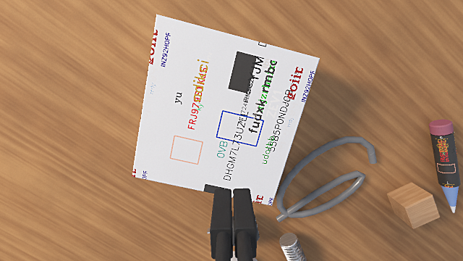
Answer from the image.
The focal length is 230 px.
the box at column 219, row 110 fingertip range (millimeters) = 67
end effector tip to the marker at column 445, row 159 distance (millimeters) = 223
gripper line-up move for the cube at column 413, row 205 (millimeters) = right by 173, down by 53
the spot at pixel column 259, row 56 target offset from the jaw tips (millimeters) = right by 19, up by 81, forward by 52
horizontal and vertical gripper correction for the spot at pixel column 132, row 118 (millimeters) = left by 94, up by 26
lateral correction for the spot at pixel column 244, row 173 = right
